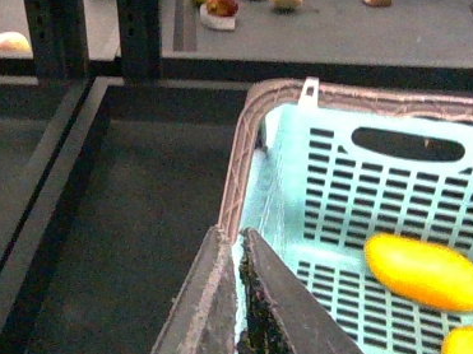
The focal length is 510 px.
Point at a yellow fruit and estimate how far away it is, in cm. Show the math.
Position in the image: (430, 274)
Edge pixels: (418, 301), (432, 244)
Size in pixels = sqrt((432 - 418)^2 + (301 - 244)^2) = 59 px
Actual size ≈ 6.0 cm
Distance = focal length * actual size / size in pixels = 510 * 6.0 / 59 = 51.9 cm
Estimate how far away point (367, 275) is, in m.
0.57
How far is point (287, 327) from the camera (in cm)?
7.3
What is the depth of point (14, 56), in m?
0.91
